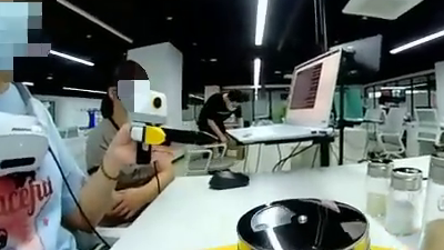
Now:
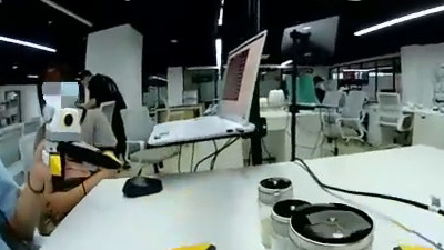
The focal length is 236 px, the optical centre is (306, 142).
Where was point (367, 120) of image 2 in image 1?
[406, 137]
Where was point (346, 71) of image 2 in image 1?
[384, 89]
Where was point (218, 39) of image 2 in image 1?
[256, 59]
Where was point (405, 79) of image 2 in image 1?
[441, 95]
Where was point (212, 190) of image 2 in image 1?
[300, 183]
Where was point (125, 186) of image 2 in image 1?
[212, 178]
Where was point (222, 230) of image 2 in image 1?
hidden
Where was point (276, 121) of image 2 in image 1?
hidden
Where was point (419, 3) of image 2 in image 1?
out of view
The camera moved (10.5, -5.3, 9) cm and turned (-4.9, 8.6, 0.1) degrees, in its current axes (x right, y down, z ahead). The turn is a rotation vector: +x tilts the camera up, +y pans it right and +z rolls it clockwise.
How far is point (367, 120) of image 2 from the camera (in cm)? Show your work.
In image 1: (406, 137)
Lens distortion: too large to triangulate
Depth by eye ≈ 404.5 cm
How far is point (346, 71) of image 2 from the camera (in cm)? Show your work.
In image 1: (384, 89)
Lens distortion: too large to triangulate
Depth by eye ≈ 491.5 cm
